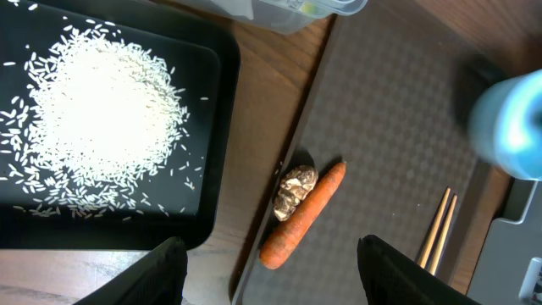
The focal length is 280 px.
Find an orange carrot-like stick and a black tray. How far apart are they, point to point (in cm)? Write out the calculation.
Orange carrot-like stick: at (281, 244), depth ≈ 26.8 cm
Black tray: at (196, 47), depth ≈ 24.8 cm
Offset in the image plane ≈ 20.0 cm
Depth offset = 26.8 - 24.8 = 2.0 cm
Straight-line distance = √(offset in the image plane² + depth offset²) = √(20.0² + 2.0²) = 20.1 cm
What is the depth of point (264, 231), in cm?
28.5
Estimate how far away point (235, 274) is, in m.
0.289
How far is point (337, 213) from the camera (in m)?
0.318
